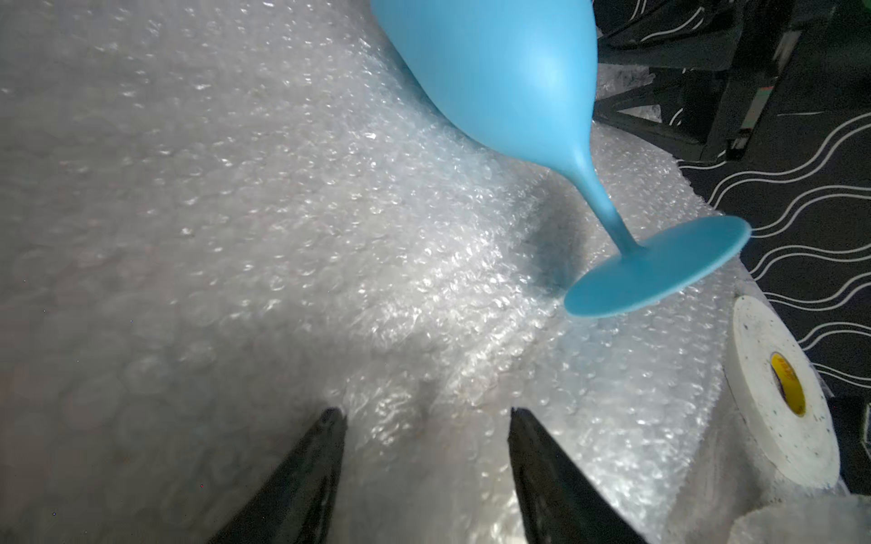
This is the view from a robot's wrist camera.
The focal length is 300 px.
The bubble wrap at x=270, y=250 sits 8 cm from the gripper's fingertips.
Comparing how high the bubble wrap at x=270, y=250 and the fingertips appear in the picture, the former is higher.
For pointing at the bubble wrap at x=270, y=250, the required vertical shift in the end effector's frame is up.
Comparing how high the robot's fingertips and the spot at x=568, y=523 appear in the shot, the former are higher.
